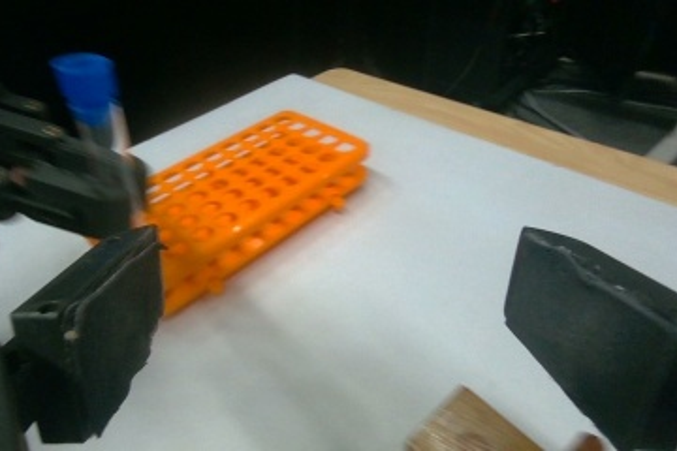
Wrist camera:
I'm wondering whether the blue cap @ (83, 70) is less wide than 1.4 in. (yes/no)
Yes.
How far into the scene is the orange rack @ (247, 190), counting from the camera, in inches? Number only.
13.5
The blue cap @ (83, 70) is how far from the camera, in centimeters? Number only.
12.6
